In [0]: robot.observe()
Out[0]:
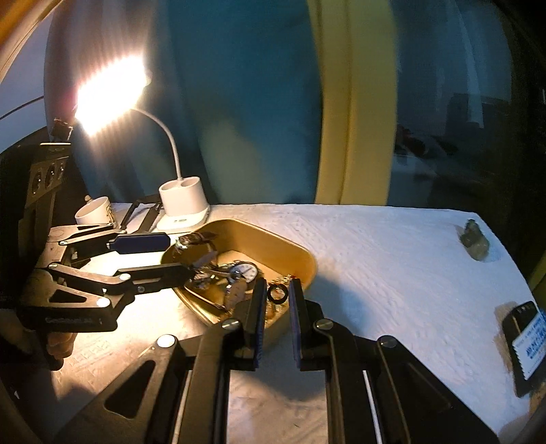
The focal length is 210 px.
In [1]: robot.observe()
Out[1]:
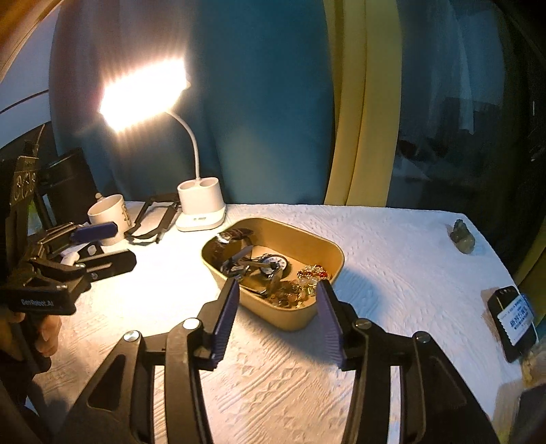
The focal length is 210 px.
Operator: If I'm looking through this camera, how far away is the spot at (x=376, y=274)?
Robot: 26.9 centimetres
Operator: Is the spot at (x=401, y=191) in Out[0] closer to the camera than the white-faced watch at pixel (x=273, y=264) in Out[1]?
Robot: no
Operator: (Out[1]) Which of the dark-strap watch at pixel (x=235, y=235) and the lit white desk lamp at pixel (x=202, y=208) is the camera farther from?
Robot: the lit white desk lamp
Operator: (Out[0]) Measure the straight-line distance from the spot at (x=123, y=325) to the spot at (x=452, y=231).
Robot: 52.4 centimetres
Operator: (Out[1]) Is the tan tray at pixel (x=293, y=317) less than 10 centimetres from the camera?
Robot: no
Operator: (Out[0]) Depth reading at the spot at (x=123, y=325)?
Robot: 19.3 centimetres
